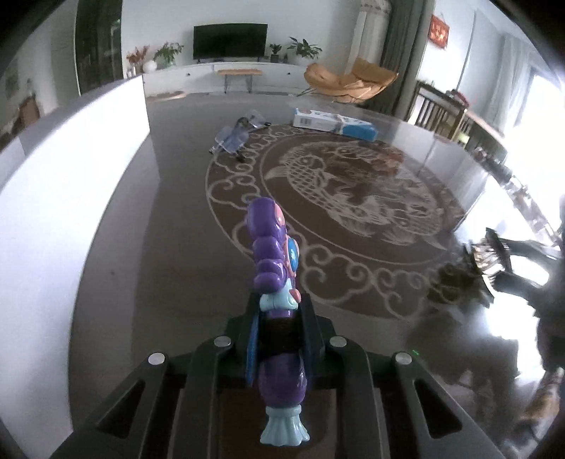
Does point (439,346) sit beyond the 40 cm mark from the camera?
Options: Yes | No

No

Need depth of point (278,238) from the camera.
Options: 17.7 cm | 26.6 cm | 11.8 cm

11.8 cm

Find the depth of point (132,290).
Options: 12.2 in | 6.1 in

6.1 in

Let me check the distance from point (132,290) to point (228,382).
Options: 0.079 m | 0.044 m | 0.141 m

0.141 m

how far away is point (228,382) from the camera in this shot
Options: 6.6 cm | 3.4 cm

6.6 cm

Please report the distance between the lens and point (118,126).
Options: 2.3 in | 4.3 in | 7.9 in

7.9 in

